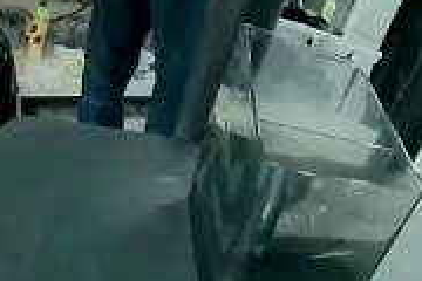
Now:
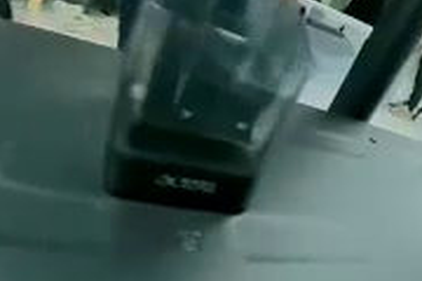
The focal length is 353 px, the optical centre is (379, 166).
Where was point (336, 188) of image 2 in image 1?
[412, 261]
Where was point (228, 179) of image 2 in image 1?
out of view
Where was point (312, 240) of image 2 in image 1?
out of view
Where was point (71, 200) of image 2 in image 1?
out of view
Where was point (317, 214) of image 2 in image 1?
out of view
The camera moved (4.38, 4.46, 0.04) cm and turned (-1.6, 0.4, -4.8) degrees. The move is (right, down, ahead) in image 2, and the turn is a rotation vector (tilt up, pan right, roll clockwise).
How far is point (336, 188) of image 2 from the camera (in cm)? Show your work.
In image 1: (412, 261)
Lens distortion: small
With the camera's turn undone = (412, 261) rotated by (1.6, -0.4, 4.8) degrees = (402, 253)
Disparity in x = 402 - 336 = 66 px
Pixels from centre = 402 - 379 = 23 px
Depth = (focal length * move right - pixels from centre * move ahead) / disparity = (353 * 4.38 - 23 * 0.04) / 66 = (1546.14 - 0.92) / 66 = 1545.22 / 66 = 23.4 cm
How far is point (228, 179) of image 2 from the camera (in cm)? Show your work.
In image 1: out of view, so can't triangulate
Estimated depth: about 14.8 cm
